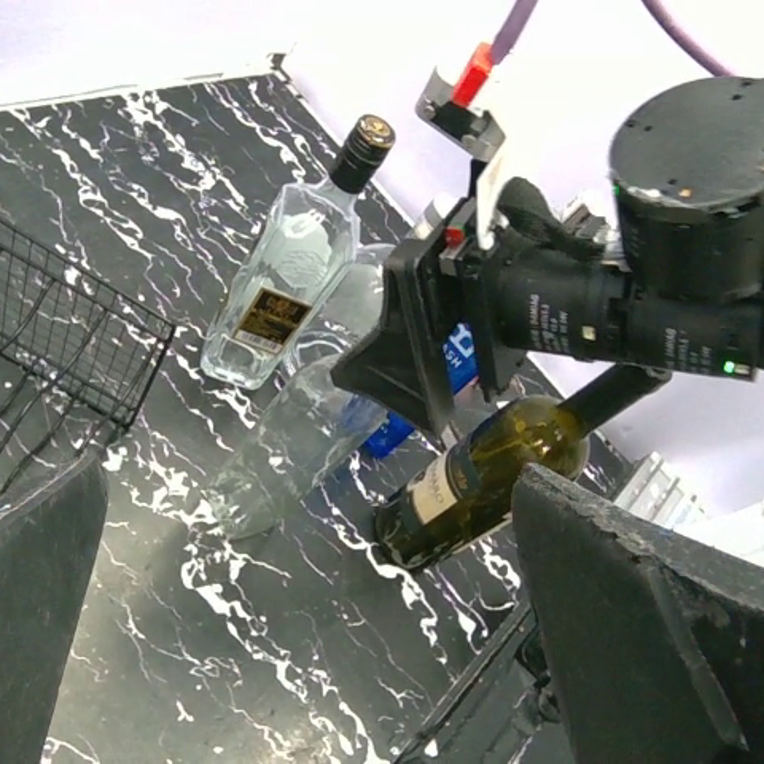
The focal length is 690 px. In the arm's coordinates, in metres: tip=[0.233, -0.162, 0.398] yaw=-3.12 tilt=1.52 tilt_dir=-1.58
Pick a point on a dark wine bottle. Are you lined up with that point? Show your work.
Dark wine bottle: pixel (451, 505)
Going straight down, the gripper lands at: (33, 743)
Error right in the image ≈ 0.258 m
Error up in the image ≈ 0.169 m
Image right, in the arm's axes = (cos(yaw), sin(yaw)) = (cos(-3.12), sin(-3.12)) = (-1.000, -0.022)
Image up, in the arm's axes = (-sin(yaw), cos(yaw)) = (0.022, -1.000)
Move = error right * image right + error up * image up = 0.258 * (-1.000, -0.022) + 0.169 * (0.022, -1.000) = (-0.254, -0.175) m
New position = tip + move = (0.233, -0.162) + (-0.254, -0.175) = (-0.021, -0.337) m
Distance to move = sqrt((-0.254)^2 + (-0.175)^2) = 0.308 m
Lined up (within 0.02 m)? 0.308 >= 0.02, so no
